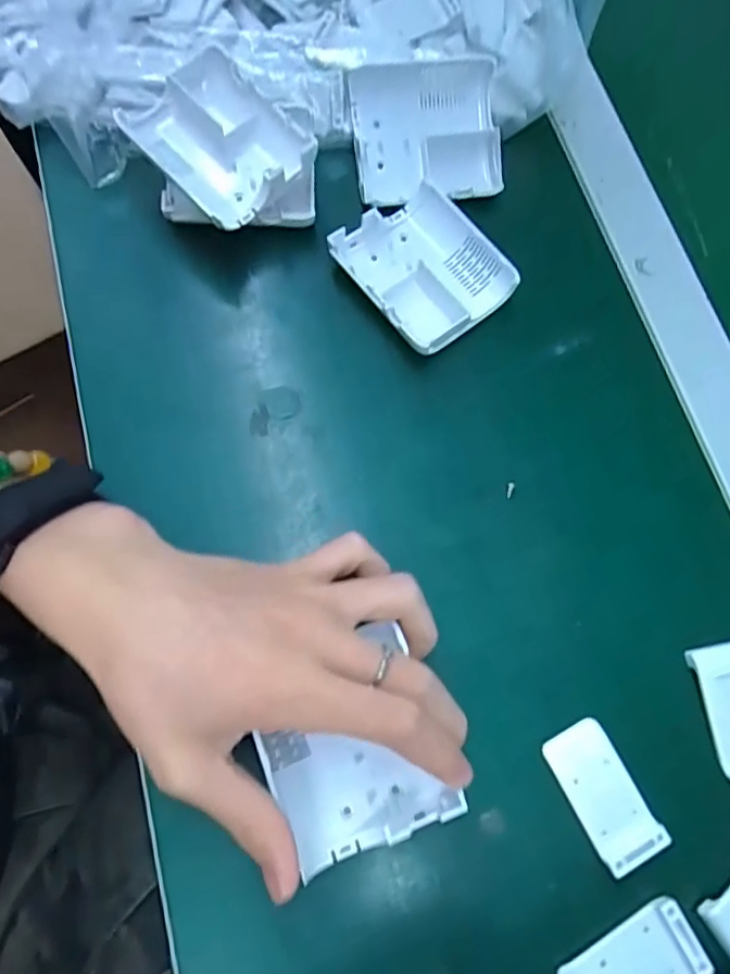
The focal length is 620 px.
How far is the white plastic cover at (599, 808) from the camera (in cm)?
26.1
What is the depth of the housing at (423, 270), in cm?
32.6
